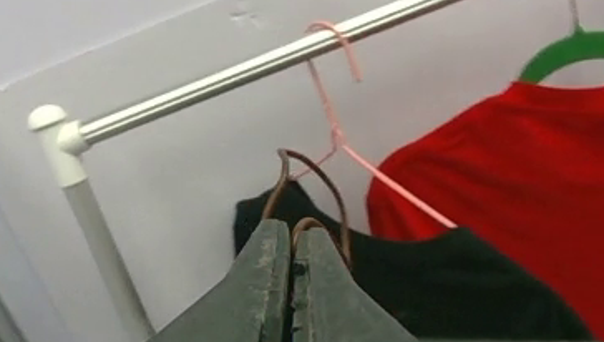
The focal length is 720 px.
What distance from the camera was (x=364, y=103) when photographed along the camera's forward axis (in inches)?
29.37

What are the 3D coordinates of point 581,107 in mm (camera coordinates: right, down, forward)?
(227, -52, 581)

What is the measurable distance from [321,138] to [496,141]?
20.0cm

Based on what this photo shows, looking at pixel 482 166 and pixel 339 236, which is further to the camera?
pixel 482 166

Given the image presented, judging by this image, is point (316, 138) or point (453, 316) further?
point (316, 138)

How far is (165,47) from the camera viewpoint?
28.15 inches

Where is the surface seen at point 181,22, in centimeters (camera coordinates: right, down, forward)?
(-12.0, -14.8, 71.0)

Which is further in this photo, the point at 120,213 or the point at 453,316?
the point at 120,213

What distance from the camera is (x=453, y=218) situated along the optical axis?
654 mm

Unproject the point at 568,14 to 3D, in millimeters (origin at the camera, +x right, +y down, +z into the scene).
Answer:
(277, -164, 741)

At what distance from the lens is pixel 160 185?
0.740 meters

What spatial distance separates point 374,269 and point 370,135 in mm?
224

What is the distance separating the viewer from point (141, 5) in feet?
2.308

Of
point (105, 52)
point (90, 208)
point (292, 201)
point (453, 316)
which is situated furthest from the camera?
point (105, 52)

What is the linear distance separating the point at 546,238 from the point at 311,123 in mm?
257

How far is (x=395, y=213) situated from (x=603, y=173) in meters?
0.180

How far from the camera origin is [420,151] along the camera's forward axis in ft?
2.091

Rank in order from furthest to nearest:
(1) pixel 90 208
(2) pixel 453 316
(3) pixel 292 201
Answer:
(3) pixel 292 201 → (1) pixel 90 208 → (2) pixel 453 316

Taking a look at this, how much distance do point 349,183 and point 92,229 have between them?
0.956 ft

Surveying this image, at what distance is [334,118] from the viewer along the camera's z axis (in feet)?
2.405

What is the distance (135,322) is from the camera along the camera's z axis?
583mm

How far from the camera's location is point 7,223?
746mm

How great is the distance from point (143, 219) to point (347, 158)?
222 mm
